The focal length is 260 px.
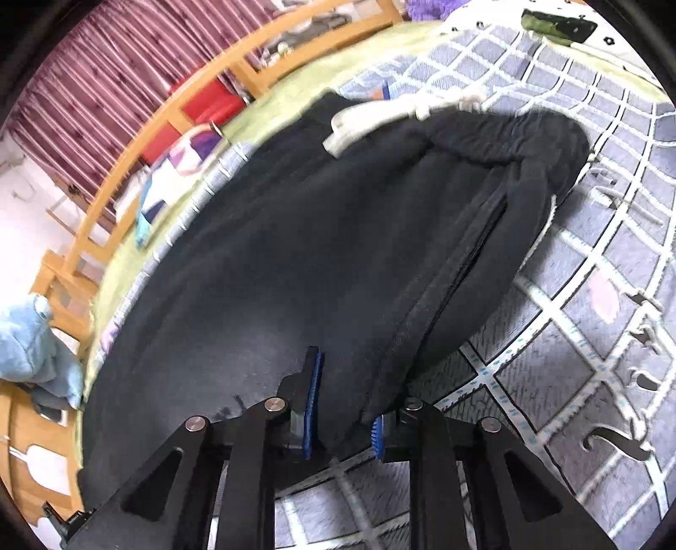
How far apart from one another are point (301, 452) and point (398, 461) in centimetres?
3.1

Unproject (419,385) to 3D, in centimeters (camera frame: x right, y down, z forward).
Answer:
(3.4, 4.3, 10.6)

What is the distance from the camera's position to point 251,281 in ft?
0.532

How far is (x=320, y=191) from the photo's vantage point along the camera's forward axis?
15.9 cm

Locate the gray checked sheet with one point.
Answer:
(591, 339)

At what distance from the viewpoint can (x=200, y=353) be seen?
0.159 metres

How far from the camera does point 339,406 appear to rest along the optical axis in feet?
0.308

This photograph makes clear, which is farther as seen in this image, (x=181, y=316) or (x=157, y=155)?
(x=157, y=155)

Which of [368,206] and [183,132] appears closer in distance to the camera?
[368,206]

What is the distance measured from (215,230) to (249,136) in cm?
37.7

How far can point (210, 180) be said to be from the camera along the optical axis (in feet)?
1.243

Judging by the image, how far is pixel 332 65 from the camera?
0.562 meters

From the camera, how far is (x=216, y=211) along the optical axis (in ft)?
0.911

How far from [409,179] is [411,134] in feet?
0.125

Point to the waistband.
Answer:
(507, 139)

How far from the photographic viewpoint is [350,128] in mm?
190

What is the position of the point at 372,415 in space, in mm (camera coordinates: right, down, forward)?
(11, 46, 86)

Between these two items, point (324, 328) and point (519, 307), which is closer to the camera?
point (519, 307)

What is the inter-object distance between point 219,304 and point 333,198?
105 millimetres
